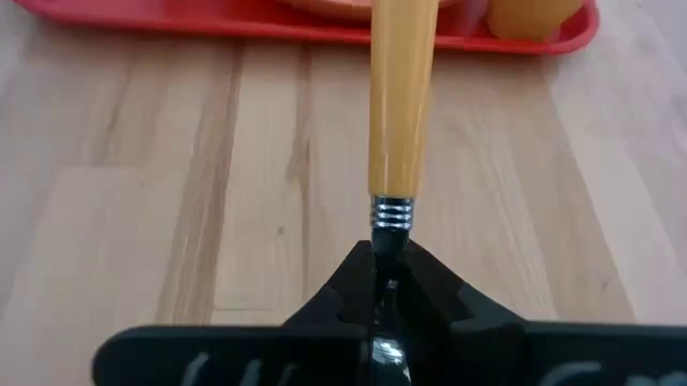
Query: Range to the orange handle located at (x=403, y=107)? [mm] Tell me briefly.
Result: Around 87 mm.
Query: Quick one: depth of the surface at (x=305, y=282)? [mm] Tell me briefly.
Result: 181 mm or so.
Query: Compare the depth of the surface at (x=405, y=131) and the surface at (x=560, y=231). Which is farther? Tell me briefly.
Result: It's the surface at (x=560, y=231).
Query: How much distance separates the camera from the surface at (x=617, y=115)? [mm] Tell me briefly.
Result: Looks like 263 mm.
